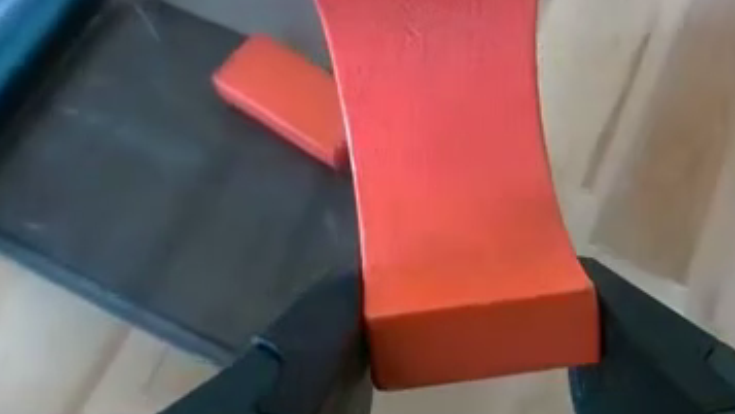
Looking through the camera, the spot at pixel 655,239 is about 25.0 cm away.
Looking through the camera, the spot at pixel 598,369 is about 8.4 cm away.
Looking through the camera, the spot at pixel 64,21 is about 28.7 cm away.
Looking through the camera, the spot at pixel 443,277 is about 9.0 cm away.
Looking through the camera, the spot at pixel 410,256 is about 9.3 cm away.
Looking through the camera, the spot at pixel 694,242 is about 24.9 cm away.
